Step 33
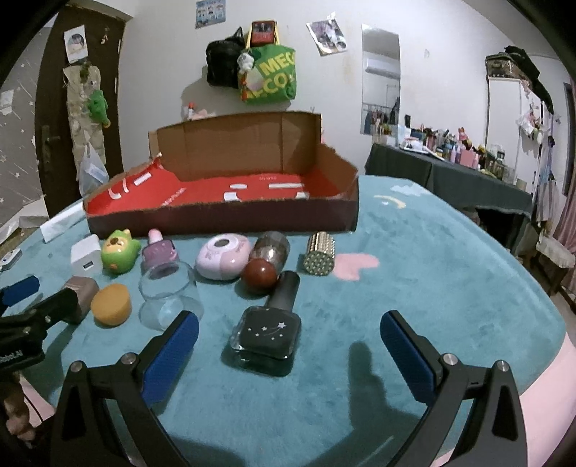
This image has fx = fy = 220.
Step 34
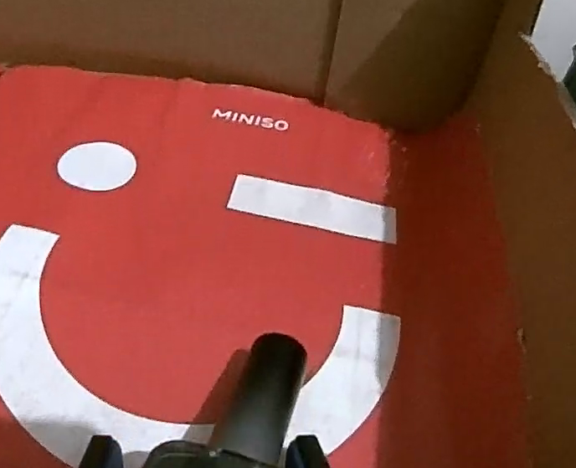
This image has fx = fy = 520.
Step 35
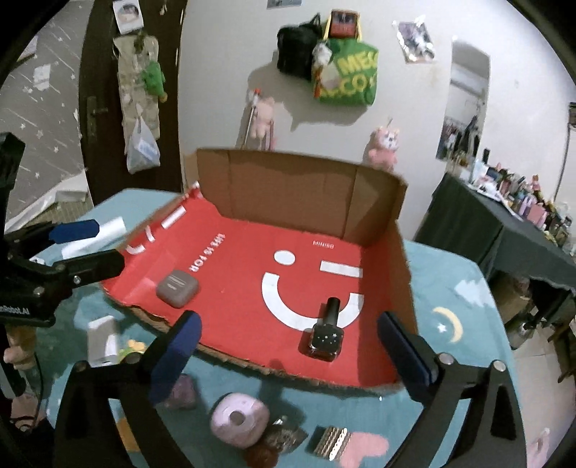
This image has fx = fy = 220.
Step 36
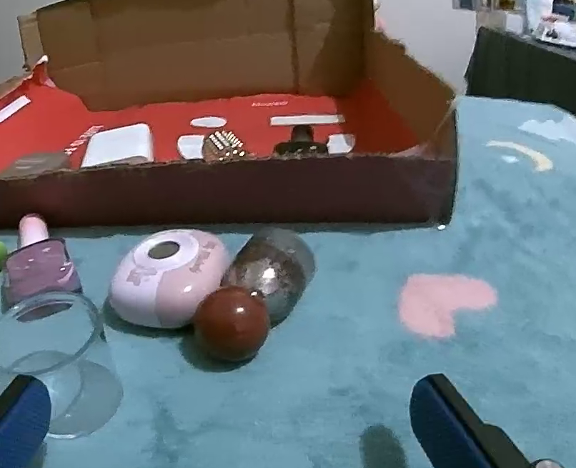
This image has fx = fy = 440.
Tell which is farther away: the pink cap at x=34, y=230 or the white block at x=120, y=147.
white block
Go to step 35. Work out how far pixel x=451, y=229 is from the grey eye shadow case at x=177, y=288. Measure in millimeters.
1215
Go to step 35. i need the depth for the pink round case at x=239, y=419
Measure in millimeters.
136
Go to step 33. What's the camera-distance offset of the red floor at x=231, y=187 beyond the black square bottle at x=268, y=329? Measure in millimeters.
269
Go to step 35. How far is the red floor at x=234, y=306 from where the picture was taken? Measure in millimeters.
252
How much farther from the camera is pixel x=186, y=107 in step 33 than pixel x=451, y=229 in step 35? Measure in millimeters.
175
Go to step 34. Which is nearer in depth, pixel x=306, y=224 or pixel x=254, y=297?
pixel x=254, y=297
